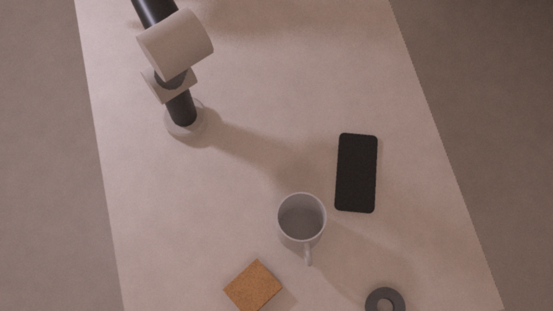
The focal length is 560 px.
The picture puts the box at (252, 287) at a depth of 1.02 meters.
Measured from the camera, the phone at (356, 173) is 1.11 meters away.
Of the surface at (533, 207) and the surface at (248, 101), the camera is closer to the surface at (248, 101).
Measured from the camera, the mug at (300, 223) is 1.08 meters away.
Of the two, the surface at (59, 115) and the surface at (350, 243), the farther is the surface at (59, 115).
